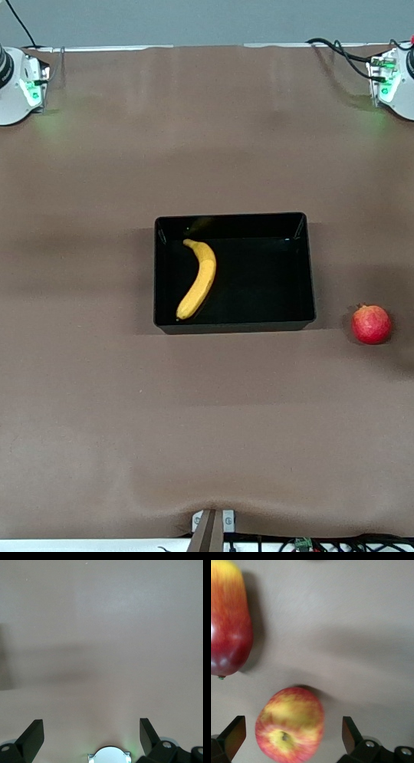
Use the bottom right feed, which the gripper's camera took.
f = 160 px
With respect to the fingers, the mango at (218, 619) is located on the left.
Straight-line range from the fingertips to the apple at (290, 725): 17 millimeters.
